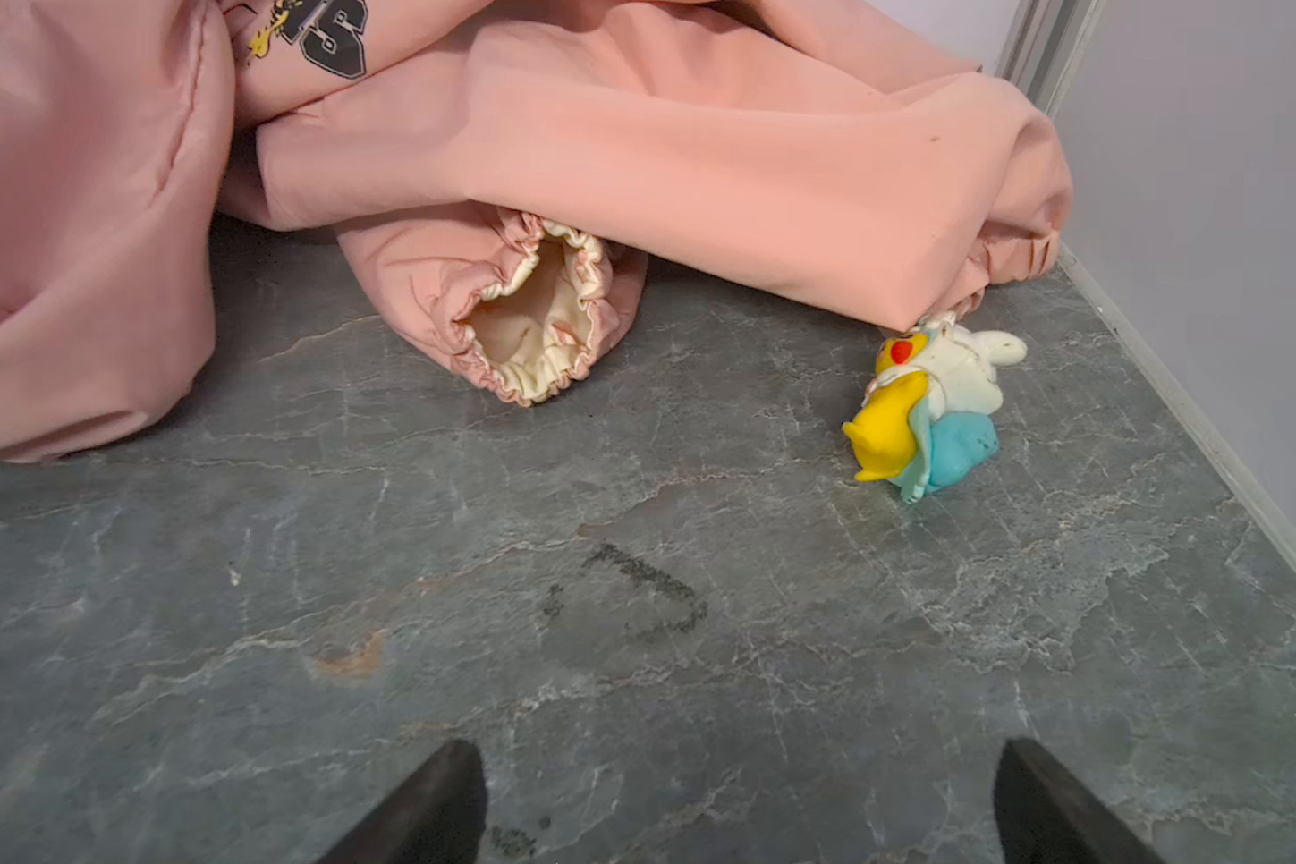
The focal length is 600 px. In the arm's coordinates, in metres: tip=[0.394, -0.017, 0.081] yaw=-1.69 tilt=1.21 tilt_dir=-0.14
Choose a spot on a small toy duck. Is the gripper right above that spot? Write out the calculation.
Small toy duck: pixel (922, 434)
Where the gripper would land: (716, 861)
Offset right in the picture ~ 0.064 m
Offset up in the picture ~ 0.102 m
Picture right, in the arm's axes = (cos(yaw), sin(yaw)) = (cos(-1.69), sin(-1.69)) = (-0.119, -0.993)
Picture up, in the arm's axes = (-sin(yaw), cos(yaw)) = (0.993, -0.119)
Move = offset right * picture right + offset up * picture up = 0.064 * (-0.119, -0.993) + 0.102 * (0.993, -0.119) = (0.094, -0.076) m
Target = tip + move = (0.394, -0.017) + (0.094, -0.076) = (0.488, -0.093) m
Distance to move = sqrt(0.094**2 + (-0.076)**2) = 0.121 m
Lined up (within 0.02 m)? 0.121 >= 0.02, so no
